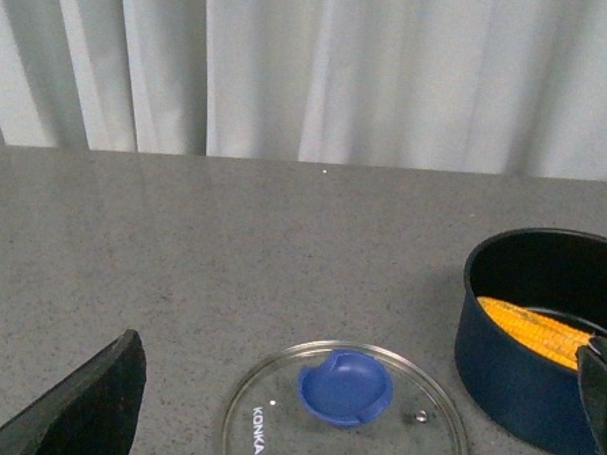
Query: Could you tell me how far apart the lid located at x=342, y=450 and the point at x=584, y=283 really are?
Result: Somewhere around 24.8 cm.
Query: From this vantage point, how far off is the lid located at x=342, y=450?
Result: Roughly 34.9 cm from the viewpoint.
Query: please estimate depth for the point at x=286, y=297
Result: About 49.2 cm from the camera.
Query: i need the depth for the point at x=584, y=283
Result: 44.2 cm, roughly.
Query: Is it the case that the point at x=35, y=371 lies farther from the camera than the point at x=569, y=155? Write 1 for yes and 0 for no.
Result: 0
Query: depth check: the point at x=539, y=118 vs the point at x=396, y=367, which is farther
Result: The point at x=539, y=118 is the more distant one.
